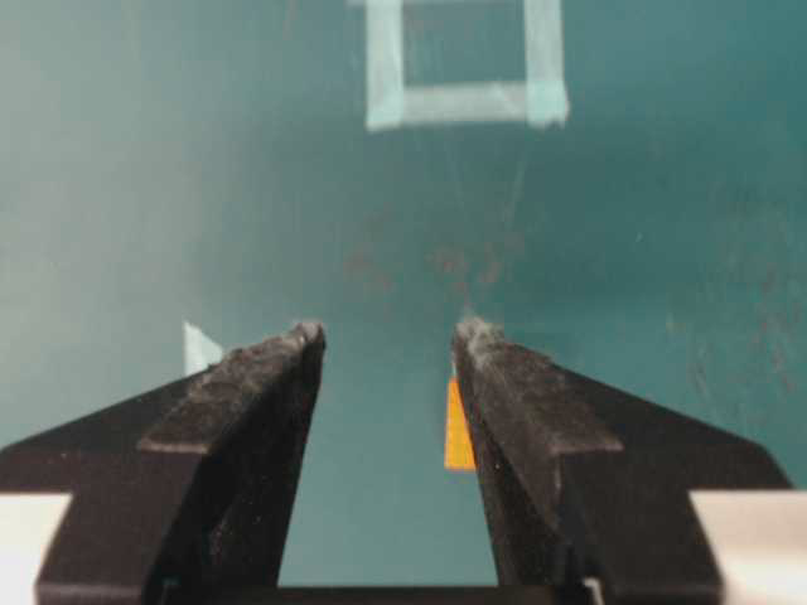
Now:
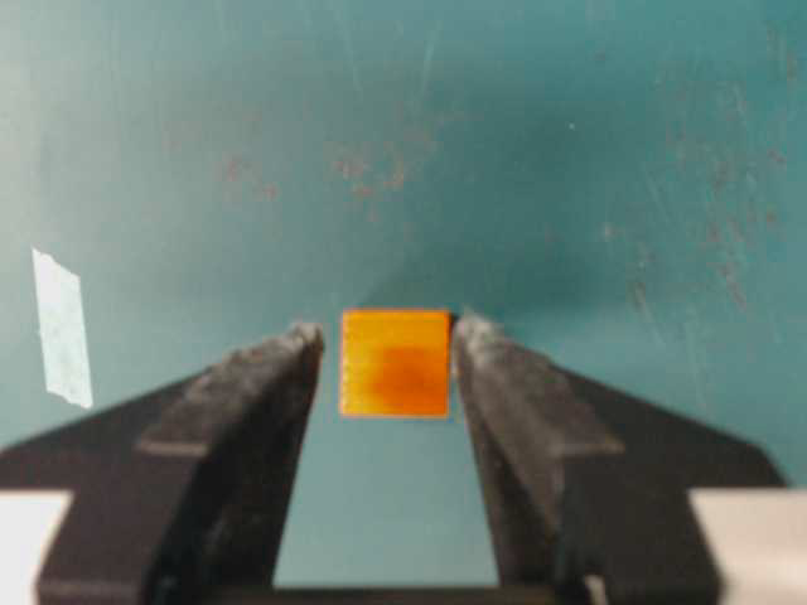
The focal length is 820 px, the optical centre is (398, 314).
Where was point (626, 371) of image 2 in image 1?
hidden
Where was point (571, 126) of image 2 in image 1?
[641, 236]
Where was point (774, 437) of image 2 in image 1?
out of view
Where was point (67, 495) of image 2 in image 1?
on the gripper
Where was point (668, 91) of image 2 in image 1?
[723, 210]
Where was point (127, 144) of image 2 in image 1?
[273, 237]
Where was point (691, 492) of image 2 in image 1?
on the gripper
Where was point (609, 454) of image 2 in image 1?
on the gripper
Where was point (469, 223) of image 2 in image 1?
[554, 312]
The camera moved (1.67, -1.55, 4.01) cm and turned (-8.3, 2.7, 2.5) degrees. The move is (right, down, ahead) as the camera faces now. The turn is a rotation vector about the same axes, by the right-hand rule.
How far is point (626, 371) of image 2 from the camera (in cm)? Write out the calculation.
In image 1: hidden, so can't triangulate
Depth ≈ 21.2 cm
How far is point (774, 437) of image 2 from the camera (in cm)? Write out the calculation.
In image 1: out of view, so can't triangulate
Depth ≈ 21.1 cm
